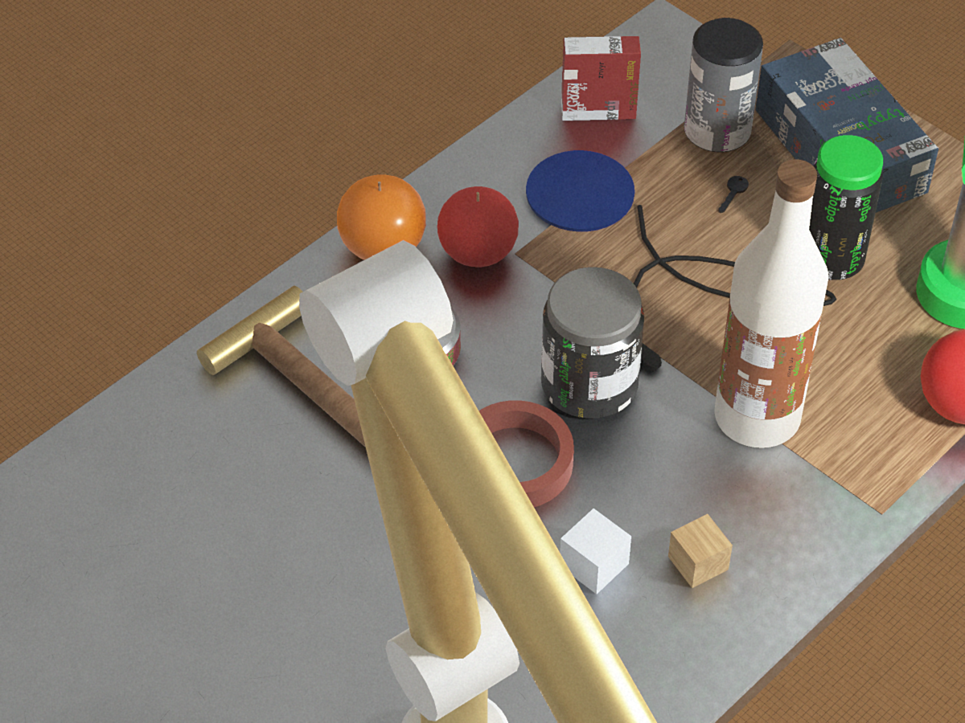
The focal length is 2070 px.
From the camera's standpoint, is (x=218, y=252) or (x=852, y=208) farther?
(x=218, y=252)

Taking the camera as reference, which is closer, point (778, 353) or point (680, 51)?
point (778, 353)

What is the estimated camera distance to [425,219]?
1.905 meters

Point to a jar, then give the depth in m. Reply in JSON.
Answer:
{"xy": [592, 342], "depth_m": 1.731}

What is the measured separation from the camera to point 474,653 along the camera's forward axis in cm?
145.7

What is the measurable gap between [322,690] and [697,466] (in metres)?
0.382

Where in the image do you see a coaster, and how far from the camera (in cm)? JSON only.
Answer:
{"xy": [580, 190], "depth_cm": 198.0}

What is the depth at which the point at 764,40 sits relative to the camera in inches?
133.05

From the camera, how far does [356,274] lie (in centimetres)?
126.5

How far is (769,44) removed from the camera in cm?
337.3

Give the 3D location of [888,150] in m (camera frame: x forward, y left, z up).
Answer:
(1.933, -0.379, 0.197)

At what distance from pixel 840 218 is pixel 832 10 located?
1.668 metres

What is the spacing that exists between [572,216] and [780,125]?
0.232 m

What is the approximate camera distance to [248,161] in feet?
10.530

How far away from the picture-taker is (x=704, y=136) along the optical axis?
2003 mm

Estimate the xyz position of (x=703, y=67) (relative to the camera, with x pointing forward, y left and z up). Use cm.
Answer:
(194.0, -20.7, 27.6)

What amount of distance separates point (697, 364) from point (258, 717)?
513 mm

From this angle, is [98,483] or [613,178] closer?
[98,483]

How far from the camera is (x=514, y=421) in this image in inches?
70.88
